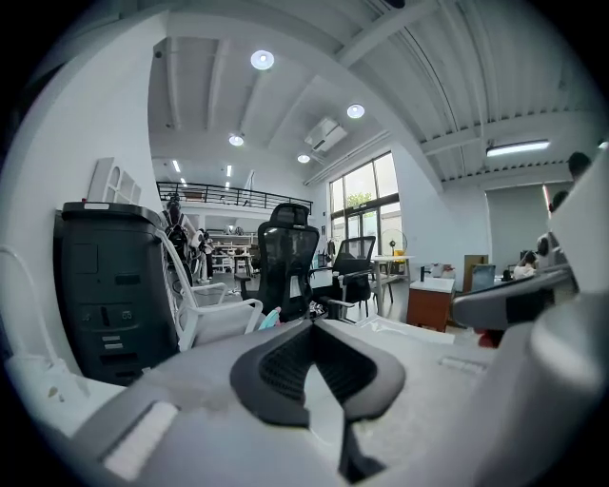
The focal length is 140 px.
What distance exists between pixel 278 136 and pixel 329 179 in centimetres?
269.1

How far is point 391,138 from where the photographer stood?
3354 mm

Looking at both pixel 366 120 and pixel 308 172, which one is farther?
pixel 308 172

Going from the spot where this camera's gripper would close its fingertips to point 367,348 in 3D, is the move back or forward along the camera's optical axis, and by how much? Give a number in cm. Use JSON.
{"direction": "back", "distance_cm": 4.7}

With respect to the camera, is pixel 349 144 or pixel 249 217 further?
pixel 249 217

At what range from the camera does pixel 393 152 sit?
3538 mm

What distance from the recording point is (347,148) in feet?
14.13

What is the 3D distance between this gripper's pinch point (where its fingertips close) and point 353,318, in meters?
1.84

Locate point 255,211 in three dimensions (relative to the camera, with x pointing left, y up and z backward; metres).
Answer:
(2.019, 1.369, -5.303)

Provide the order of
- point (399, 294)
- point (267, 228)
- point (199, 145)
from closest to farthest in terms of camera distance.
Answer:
point (267, 228) → point (399, 294) → point (199, 145)

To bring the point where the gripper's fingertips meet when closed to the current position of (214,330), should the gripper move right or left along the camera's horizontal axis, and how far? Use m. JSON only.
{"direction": "left", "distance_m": 0.435}

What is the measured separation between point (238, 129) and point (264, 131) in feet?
3.48

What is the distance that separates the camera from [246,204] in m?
5.46

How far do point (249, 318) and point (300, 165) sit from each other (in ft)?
22.67

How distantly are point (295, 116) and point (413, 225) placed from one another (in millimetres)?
4957

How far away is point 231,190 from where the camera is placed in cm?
504.7

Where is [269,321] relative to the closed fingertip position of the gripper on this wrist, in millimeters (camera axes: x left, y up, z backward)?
(99, -128, -207)

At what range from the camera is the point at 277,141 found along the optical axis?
491.7 centimetres

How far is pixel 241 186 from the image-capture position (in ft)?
17.42

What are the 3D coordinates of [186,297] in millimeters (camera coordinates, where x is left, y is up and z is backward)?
(488, -204, -464)

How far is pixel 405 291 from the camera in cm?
262.2

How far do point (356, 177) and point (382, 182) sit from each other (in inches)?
45.01

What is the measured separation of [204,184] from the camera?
178.24 inches

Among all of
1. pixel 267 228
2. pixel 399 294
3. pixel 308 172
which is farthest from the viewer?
pixel 308 172

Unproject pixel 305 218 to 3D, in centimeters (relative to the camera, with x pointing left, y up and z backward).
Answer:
(1.2, 21.2, -104.8)

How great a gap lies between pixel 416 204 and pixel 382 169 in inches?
68.67

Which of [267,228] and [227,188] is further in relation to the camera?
[227,188]
